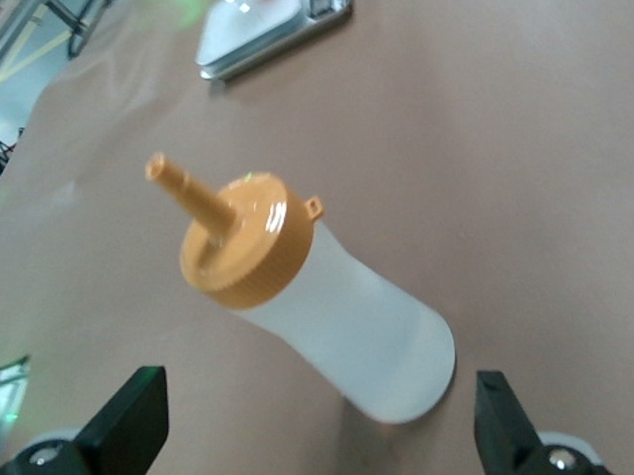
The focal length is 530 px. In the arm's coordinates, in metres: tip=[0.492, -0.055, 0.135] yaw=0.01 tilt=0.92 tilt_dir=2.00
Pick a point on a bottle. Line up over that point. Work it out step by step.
Bottle: at (258, 251)
Spot straight below the gripper: (473, 466)
Error right in the image ≈ -0.018 m
Error up in the image ≈ 0.043 m
Image right, in the arm's axes = (cos(yaw), sin(yaw)) = (cos(0.01), sin(0.01)) = (1.000, 0.010)
Image up, in the arm's axes = (-sin(yaw), cos(yaw)) = (-0.010, 1.000)
Move = error right × image right + error up × image up = -0.018 × (1.000, 0.010) + 0.043 × (-0.010, 1.000) = (-0.018, 0.043) m
New position = tip + move = (0.492, -0.055) + (-0.018, 0.043) = (0.474, -0.012) m
Distance to move = √((-0.018)² + 0.043²) = 0.047 m
Lined up to begin with (within 0.02 m)? 0.047 ≥ 0.02, so no
